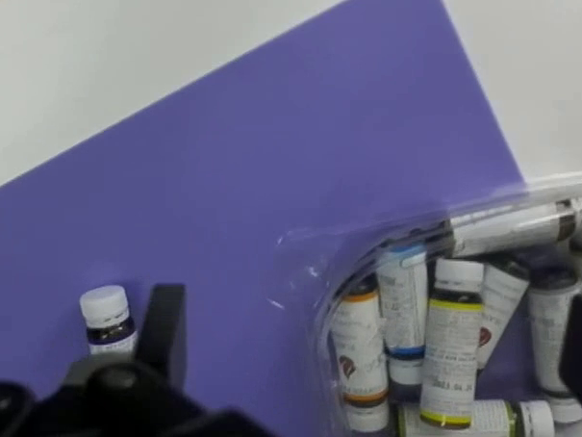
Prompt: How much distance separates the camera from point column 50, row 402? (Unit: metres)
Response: It's about 0.114 m away.

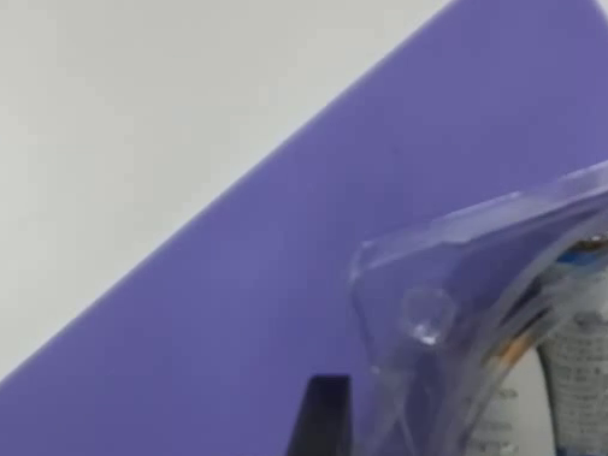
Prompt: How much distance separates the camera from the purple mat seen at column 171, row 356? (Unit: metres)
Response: It's about 0.212 m away.

